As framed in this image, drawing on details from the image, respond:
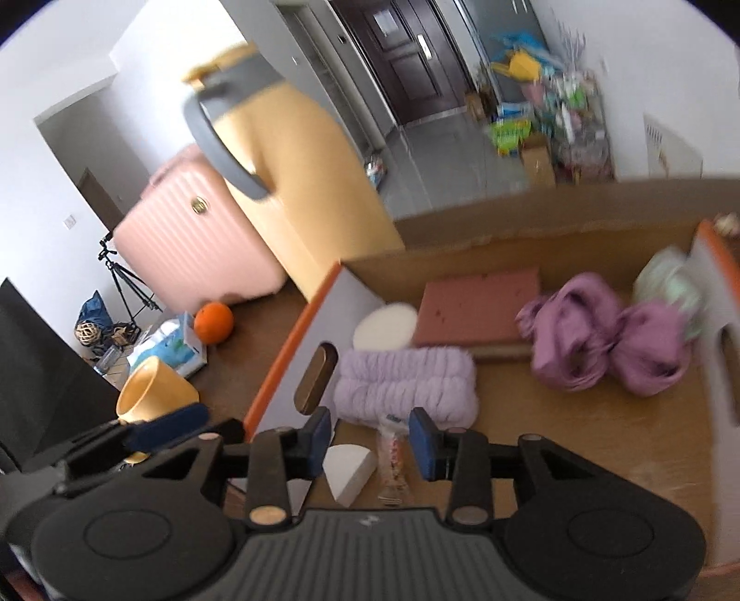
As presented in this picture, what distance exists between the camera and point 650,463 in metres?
0.146

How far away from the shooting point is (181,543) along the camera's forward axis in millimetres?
46

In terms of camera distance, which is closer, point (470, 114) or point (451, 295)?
point (451, 295)

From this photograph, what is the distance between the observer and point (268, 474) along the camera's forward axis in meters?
0.077

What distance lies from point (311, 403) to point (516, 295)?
0.181 m

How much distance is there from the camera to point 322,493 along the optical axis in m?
0.242

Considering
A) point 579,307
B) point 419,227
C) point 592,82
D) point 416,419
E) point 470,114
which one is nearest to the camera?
point 416,419

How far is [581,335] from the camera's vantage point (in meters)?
0.168

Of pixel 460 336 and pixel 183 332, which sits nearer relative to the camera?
pixel 460 336

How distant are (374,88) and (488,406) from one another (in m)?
4.663

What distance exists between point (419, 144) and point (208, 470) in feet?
12.495

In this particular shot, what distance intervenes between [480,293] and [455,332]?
0.042 meters

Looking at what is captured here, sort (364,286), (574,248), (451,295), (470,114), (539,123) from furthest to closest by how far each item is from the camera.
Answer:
1. (470,114)
2. (539,123)
3. (364,286)
4. (451,295)
5. (574,248)

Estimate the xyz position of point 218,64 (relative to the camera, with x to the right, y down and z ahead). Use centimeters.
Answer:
(-14.1, -24.8, 22.2)

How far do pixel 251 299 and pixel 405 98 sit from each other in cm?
438.3

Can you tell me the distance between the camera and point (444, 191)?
2.286 meters

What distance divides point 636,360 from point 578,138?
6.095ft

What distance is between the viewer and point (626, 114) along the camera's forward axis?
0.917 m

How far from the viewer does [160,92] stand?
6.783ft

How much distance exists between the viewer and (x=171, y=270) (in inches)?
19.08

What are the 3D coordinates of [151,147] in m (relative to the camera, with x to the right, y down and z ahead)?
(-2.194, -1.847, 2.553)

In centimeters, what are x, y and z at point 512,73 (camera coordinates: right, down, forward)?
(98.3, -179.8, 173.1)

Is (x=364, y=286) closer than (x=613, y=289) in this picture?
No
